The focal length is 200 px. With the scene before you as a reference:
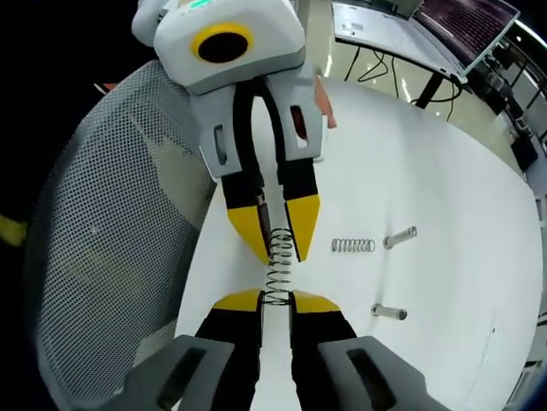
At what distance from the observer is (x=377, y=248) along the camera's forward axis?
226 millimetres

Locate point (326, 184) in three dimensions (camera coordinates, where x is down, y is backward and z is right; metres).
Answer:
(-0.028, -0.260, 0.071)

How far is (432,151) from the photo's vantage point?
29.0 cm

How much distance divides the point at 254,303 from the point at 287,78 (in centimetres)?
13.0

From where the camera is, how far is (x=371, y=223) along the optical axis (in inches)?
9.38

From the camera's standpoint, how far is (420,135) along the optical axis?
0.303 metres

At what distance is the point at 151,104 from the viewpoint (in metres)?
0.168

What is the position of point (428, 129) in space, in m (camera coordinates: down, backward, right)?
(-0.163, -0.313, 0.333)

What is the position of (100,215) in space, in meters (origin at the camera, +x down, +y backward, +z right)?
(0.010, -0.141, -0.168)

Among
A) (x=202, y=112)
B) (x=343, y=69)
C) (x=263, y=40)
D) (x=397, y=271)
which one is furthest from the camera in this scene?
(x=343, y=69)

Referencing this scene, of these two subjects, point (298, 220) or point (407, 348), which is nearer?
point (298, 220)

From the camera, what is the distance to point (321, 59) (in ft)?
5.019

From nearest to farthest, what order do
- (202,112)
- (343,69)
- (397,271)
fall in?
(202,112) < (397,271) < (343,69)

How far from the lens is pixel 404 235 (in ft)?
0.607

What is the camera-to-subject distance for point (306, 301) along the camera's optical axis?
9.5 centimetres

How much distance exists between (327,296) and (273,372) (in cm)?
11.3

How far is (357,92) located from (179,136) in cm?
35.0

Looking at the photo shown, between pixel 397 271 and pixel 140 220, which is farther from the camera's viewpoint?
pixel 397 271

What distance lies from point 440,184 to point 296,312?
1.138 feet

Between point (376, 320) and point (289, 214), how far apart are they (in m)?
0.188

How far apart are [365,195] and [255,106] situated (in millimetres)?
234

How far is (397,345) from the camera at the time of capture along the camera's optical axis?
0.572 feet
